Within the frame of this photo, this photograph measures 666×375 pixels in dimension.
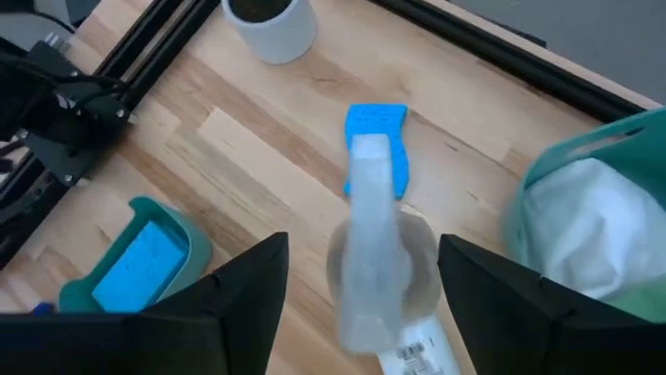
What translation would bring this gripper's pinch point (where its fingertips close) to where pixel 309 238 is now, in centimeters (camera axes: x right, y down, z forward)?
(-3.7, 3.7, 27.5)

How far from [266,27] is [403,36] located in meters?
0.165

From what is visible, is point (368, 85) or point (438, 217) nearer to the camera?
point (438, 217)

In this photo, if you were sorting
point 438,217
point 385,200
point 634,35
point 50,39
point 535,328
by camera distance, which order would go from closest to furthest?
point 535,328 < point 385,200 < point 438,217 < point 50,39 < point 634,35

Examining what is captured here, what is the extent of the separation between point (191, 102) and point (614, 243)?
477mm

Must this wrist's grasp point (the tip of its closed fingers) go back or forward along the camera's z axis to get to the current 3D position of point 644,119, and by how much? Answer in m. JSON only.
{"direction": "forward", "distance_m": 0.132}

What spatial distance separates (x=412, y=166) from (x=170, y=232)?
289 millimetres

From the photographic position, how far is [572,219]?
10.93 inches

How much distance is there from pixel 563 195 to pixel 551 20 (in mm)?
1358

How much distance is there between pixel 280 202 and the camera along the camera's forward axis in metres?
0.400

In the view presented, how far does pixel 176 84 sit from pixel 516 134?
1.427 feet

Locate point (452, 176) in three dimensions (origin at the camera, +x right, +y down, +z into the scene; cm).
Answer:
(13.0, -1.4, 36.9)

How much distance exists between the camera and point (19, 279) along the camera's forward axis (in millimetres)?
447

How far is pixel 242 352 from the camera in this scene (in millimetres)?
68

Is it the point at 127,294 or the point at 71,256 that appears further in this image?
the point at 71,256

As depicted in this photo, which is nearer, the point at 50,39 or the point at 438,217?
the point at 438,217

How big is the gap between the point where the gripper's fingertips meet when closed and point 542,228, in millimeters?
260

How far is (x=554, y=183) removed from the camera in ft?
0.967

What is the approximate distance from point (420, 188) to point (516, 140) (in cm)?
11.4

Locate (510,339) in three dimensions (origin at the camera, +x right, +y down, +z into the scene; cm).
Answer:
(3.7, 3.1, 6.9)

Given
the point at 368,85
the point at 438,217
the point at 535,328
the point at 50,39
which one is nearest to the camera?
the point at 535,328

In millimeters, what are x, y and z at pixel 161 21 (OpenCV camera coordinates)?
(-242, -238, 475)

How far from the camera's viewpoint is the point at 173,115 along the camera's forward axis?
455 mm

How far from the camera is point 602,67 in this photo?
121.0 cm

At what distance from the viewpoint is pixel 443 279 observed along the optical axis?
0.100 m

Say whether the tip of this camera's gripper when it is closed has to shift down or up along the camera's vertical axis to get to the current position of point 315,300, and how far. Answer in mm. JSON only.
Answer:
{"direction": "down", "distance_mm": 103}

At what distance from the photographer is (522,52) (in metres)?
0.364
